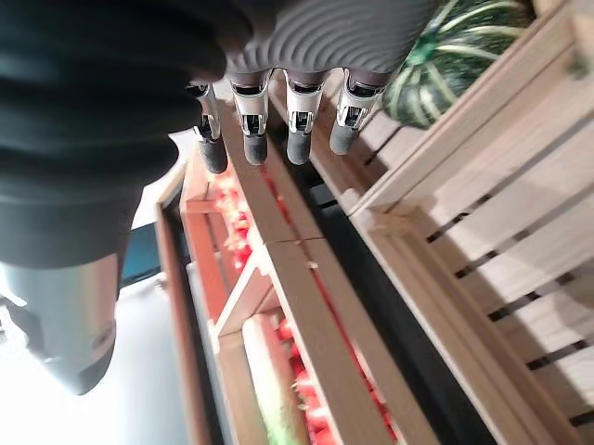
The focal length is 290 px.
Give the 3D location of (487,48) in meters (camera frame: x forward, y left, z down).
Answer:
(0.406, -0.282, -0.257)

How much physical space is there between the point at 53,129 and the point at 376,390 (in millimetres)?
446

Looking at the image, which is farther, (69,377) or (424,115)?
(424,115)

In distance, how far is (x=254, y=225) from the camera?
516 mm

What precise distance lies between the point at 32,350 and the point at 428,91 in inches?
21.80

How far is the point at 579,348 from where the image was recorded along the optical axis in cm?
40.7

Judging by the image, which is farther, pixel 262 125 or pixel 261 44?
pixel 262 125

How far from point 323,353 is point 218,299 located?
515 millimetres

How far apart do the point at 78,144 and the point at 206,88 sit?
0.060m

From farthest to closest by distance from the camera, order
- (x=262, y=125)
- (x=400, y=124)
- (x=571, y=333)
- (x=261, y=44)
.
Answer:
1. (x=400, y=124)
2. (x=571, y=333)
3. (x=262, y=125)
4. (x=261, y=44)

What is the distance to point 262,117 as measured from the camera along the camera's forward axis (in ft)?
0.522

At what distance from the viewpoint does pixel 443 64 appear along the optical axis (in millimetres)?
449

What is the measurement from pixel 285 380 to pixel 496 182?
55.4 cm

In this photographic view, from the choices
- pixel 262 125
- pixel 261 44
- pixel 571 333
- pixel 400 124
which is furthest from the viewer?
pixel 400 124

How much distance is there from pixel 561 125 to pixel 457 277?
0.274 m

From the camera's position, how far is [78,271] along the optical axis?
6.5 centimetres

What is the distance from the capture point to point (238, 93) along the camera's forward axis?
140mm

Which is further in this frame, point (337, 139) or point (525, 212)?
point (525, 212)

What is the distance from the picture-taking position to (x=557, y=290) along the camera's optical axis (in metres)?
0.433

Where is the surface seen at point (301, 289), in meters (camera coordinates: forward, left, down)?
(0.461, -0.030, 0.083)

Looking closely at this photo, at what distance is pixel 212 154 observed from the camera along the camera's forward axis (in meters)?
0.158

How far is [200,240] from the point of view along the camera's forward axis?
96.0 centimetres

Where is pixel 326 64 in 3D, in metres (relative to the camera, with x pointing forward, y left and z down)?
(0.088, -0.013, -0.051)
